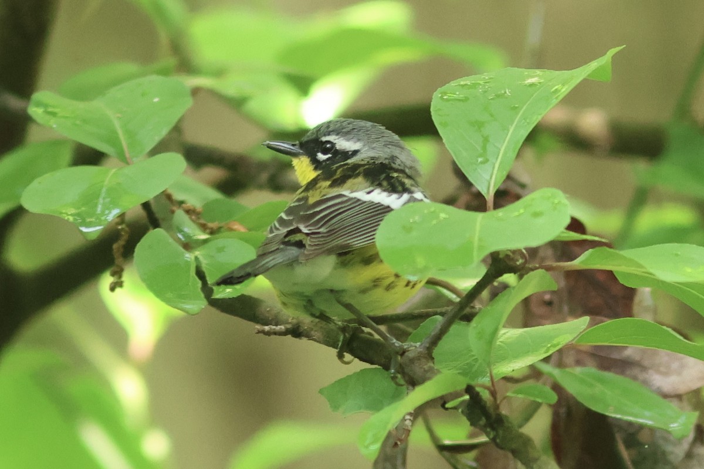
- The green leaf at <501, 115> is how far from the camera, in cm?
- Estimated at 32.4cm.
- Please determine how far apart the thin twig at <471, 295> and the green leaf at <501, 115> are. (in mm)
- I get 56mm.
